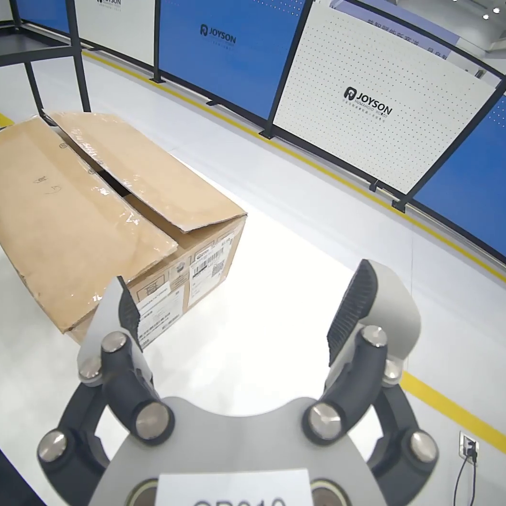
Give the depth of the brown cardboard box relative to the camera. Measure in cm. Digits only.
25.2
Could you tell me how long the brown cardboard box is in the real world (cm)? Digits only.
36.1
